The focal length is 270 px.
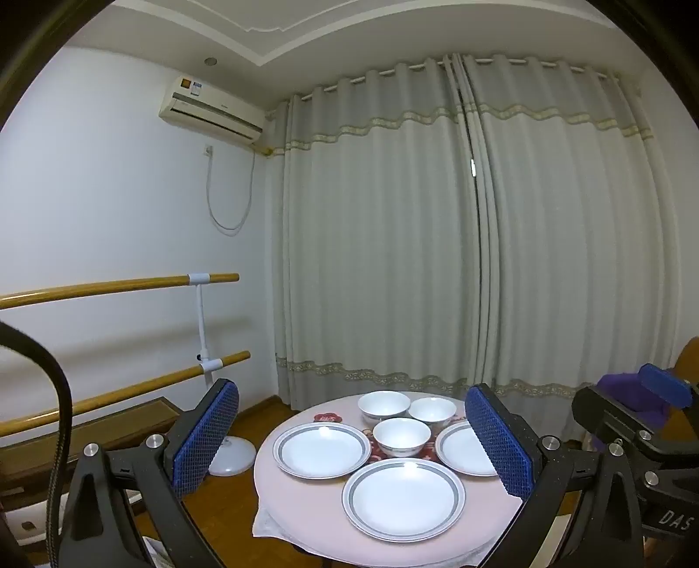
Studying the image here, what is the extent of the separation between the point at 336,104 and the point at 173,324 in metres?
1.83

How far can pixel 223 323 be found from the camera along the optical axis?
1664mm

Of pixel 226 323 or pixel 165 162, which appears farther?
pixel 226 323

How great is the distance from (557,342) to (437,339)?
2.203ft

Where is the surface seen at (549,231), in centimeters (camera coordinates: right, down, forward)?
(98.7, -31.4, 101.0)

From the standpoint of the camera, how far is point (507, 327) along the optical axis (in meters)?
1.18

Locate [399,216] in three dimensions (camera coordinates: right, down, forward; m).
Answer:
(0.324, -0.461, 1.493)

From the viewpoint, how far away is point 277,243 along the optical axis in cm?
201.3

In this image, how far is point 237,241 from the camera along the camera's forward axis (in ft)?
5.73

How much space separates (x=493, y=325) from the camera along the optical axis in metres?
1.20

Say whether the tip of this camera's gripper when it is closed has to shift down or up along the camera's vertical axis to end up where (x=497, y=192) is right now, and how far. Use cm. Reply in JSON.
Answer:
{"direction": "up", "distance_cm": 53.9}

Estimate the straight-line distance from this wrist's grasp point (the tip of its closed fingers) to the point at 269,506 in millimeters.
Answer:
367

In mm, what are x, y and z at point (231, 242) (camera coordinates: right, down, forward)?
(-733, -368, 1699)

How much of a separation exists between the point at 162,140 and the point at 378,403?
5.720 feet

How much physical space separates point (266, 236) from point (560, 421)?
7.472 ft

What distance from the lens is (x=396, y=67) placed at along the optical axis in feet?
4.28

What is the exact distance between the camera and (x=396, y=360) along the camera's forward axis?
1605mm

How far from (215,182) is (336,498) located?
1797 mm

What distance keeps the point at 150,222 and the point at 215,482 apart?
144.1 cm

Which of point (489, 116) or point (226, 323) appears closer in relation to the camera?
point (489, 116)

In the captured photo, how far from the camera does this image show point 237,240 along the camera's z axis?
5.705ft

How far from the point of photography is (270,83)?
157.4 cm

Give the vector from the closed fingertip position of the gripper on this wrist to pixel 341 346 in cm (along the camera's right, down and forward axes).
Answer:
(-0.3, 28.7, 167.8)

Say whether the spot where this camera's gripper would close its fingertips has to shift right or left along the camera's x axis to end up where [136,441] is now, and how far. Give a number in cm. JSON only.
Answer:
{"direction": "left", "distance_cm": 88.6}

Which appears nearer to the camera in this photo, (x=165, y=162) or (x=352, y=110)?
(x=165, y=162)
